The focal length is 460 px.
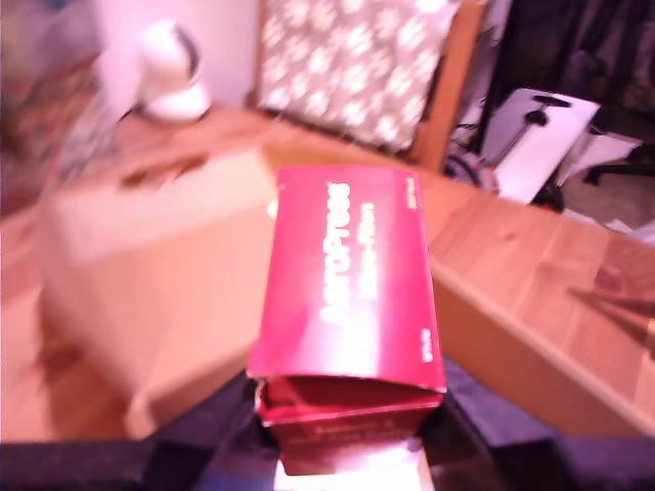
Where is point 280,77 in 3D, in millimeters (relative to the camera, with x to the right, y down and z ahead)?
(-65, -227, 610)

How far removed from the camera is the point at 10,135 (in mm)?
396

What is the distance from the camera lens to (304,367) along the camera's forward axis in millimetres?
80

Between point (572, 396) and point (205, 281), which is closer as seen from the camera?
point (572, 396)

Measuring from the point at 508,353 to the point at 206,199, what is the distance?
0.884 ft

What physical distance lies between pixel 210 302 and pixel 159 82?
383 mm

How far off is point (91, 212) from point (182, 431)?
327 mm

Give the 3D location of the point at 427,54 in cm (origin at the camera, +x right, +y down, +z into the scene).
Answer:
(10.7, -21.6, 51.4)

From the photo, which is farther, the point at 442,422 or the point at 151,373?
the point at 151,373

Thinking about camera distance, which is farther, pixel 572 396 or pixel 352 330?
pixel 572 396

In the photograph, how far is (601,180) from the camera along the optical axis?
5.614ft

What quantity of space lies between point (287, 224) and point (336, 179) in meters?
0.02

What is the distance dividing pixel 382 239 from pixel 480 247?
348mm

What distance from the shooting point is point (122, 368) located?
0.770ft

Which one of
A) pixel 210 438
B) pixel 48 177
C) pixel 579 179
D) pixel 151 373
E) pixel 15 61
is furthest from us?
pixel 579 179

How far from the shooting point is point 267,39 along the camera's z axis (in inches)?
23.42

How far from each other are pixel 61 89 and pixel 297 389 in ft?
1.45

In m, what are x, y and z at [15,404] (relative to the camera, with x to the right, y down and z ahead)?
(-0.194, 0.096, 0.285)

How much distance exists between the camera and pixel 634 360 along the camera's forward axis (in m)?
0.33

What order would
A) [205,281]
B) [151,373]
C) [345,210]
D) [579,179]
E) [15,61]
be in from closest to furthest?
1. [345,210]
2. [151,373]
3. [205,281]
4. [15,61]
5. [579,179]

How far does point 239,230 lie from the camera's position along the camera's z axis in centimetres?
37.0

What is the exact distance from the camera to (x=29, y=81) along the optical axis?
38.6 centimetres

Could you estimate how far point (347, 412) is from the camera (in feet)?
0.28
